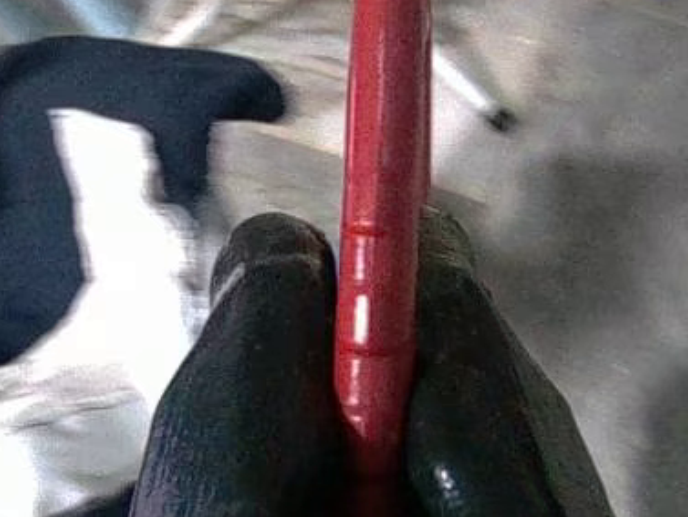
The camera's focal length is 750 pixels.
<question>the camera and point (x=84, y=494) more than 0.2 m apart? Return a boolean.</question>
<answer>true</answer>
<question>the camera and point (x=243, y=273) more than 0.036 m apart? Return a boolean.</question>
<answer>true</answer>
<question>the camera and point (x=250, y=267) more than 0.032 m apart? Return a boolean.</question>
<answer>true</answer>
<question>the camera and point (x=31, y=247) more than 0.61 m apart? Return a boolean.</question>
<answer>false</answer>
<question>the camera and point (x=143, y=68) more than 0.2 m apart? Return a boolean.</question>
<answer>true</answer>
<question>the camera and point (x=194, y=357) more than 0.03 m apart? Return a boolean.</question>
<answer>true</answer>
